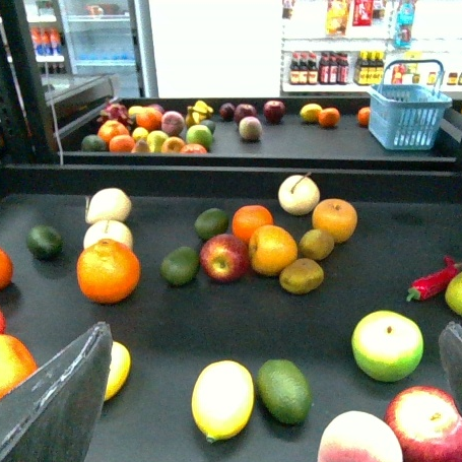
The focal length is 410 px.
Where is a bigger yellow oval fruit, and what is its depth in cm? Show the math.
Position in the image: (221, 399)
Endpoints: (222, 360), (222, 440)
Size in the image = 440 − 360 = 80 px
True size ≈ 8.9 cm
Depth = focal length × true size ÷ size in the image = 410 × 8.9 ÷ 80 = 45.6 cm
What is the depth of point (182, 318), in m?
0.62
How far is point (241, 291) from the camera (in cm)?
67.9
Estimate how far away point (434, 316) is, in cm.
61.5
